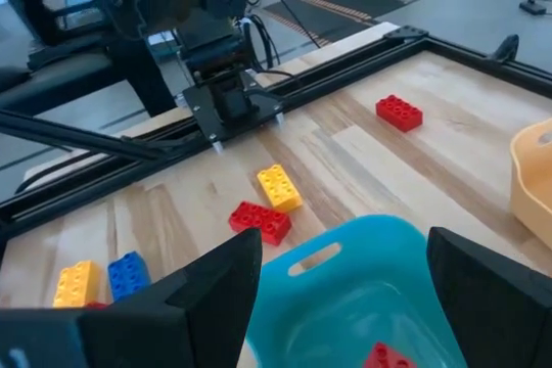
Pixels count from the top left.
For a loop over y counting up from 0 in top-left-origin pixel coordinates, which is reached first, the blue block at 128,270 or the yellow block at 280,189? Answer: the yellow block
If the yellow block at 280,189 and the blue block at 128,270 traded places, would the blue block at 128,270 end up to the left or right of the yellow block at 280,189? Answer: right
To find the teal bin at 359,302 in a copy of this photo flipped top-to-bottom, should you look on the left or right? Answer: right
